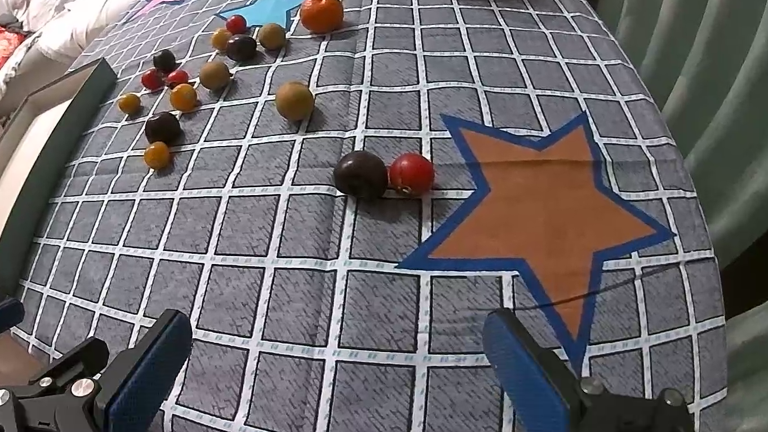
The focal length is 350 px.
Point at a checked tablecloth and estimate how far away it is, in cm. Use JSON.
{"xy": [345, 336], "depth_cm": 14.9}
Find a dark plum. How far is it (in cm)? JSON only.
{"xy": [360, 176], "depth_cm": 17.3}
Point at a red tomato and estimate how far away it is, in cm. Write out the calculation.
Location: (411, 174)
Edges: (388, 167), (434, 180)
Size in pixels = sqrt((434 - 388)**2 + (180 - 167)**2) = 48 px
Actual size ~ 2.4 cm
Depth = focal length * actual size / size in pixels = 350 * 2.4 / 48 = 17.5 cm
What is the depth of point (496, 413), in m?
0.12
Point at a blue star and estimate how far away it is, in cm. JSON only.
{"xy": [263, 8], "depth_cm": 33.9}
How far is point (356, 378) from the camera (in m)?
0.14
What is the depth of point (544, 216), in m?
0.16
